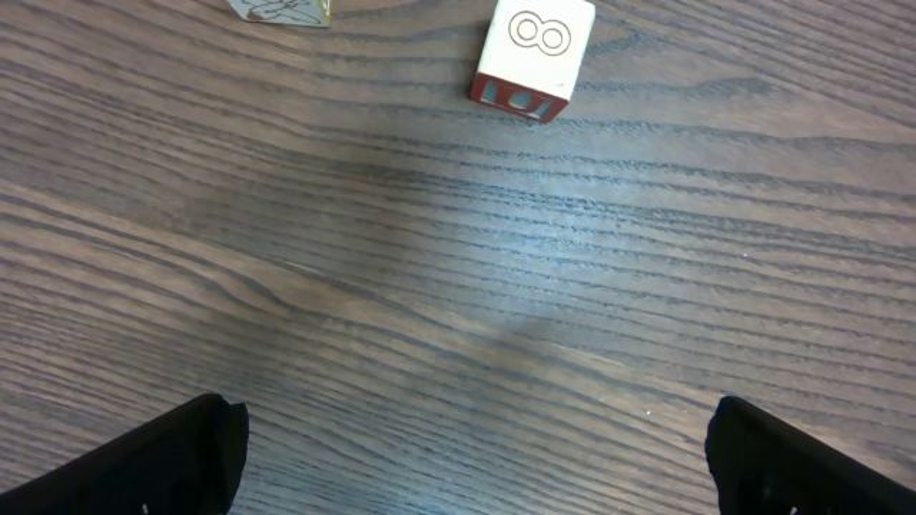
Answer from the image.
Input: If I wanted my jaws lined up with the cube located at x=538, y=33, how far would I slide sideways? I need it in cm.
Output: right by 2.5cm
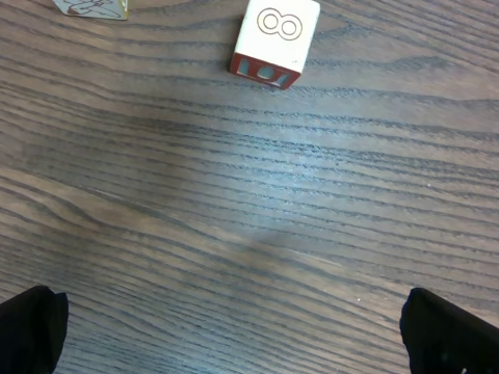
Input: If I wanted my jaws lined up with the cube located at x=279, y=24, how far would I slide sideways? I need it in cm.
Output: right by 2.5cm
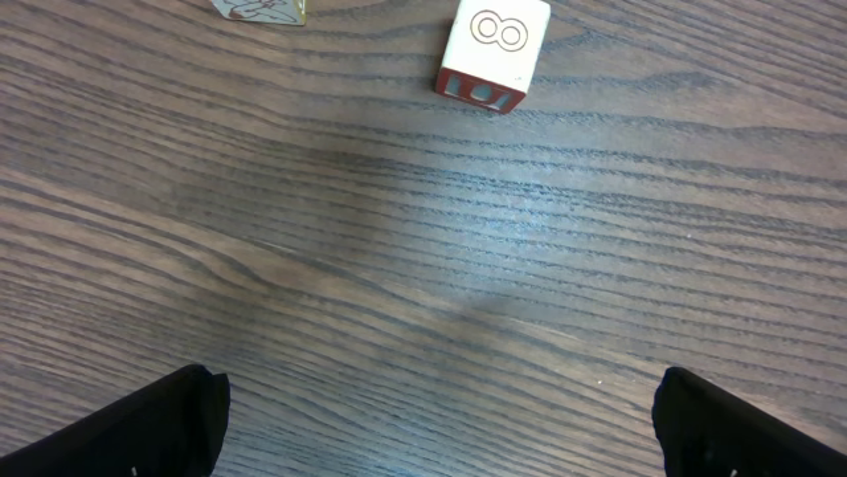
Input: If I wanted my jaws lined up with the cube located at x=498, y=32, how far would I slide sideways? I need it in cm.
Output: right by 2.5cm
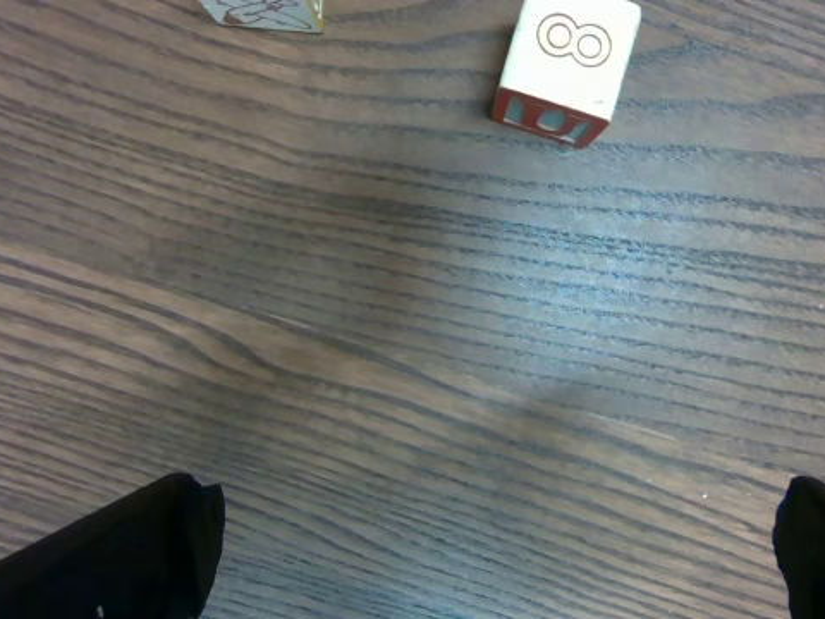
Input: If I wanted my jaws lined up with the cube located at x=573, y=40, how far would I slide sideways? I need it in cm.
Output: right by 2.5cm
